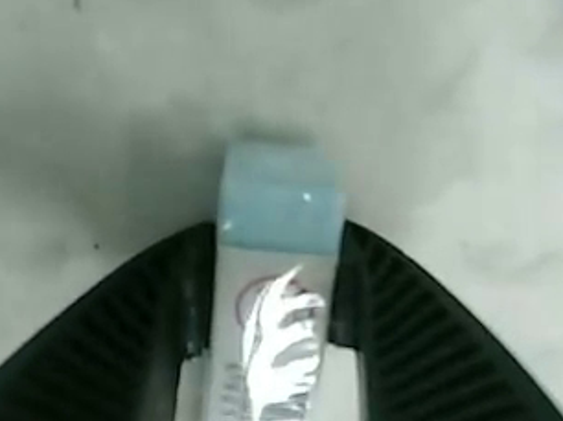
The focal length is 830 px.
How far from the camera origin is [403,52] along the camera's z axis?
0.127 metres

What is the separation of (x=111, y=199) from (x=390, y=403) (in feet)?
0.202

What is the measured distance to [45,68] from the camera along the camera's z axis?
12.7 cm

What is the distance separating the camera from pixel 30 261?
0.141m

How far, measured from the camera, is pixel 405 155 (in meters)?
0.135

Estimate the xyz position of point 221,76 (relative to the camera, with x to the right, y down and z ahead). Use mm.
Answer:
(-9, -21, 128)

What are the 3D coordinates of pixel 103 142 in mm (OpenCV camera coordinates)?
(-28, -11, 132)

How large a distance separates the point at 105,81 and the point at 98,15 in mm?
10

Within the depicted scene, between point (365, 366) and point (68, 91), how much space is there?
6.2 centimetres

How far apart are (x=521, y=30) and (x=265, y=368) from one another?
6.5 centimetres

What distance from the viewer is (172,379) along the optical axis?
11.2cm

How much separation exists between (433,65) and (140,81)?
46mm

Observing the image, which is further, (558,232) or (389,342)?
(558,232)

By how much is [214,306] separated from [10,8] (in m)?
0.054

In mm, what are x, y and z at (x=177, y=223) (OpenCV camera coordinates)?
(-17, 2, 140)

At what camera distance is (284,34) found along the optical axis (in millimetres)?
125

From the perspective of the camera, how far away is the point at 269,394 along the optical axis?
0.420 feet

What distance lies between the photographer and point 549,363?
6.01 inches

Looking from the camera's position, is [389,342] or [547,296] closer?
[389,342]

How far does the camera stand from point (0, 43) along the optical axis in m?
0.125
